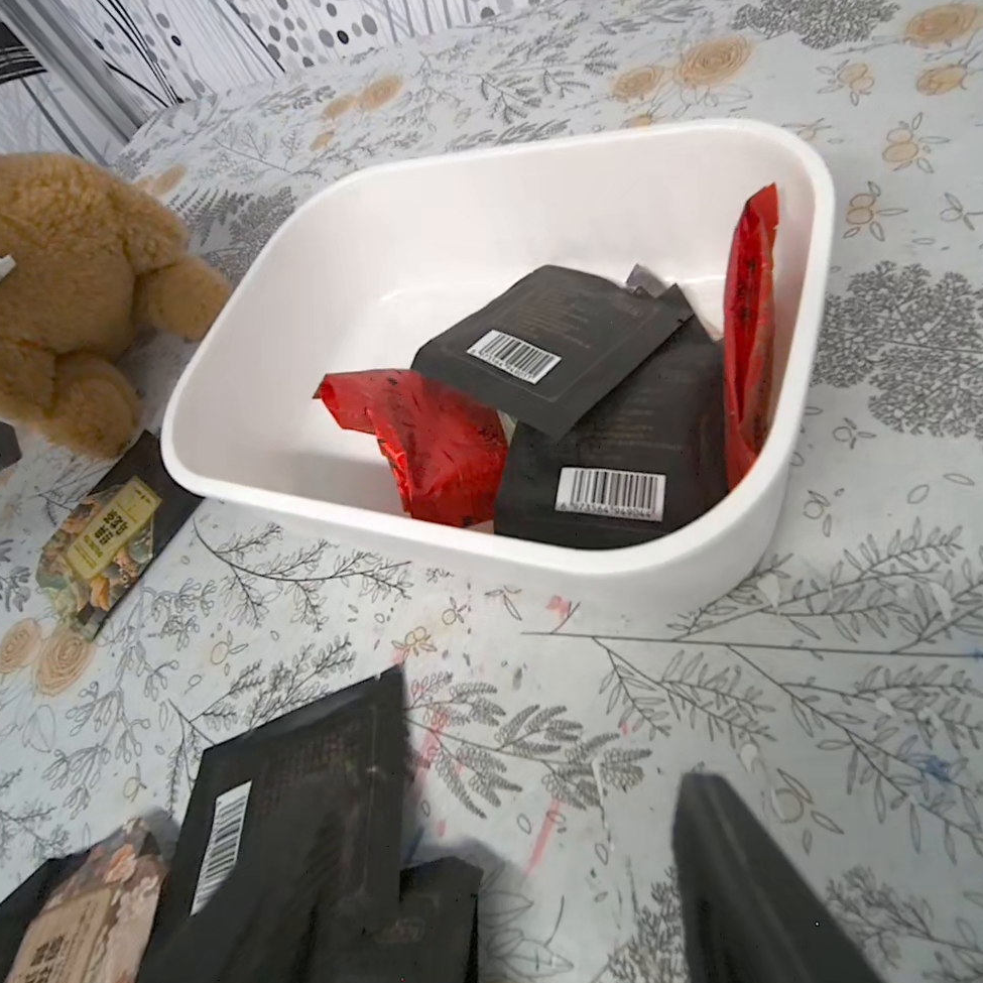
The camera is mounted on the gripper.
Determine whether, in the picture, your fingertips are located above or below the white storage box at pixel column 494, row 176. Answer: The fingertips appear below the white storage box at pixel column 494, row 176 in the picture.
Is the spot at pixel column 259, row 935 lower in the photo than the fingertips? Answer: Yes.
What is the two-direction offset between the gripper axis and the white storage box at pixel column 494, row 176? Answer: It's 0.9 cm to the left and 4.7 cm up in the gripper's frame.
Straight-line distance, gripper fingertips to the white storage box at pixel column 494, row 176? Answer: Something like 24.9 cm.
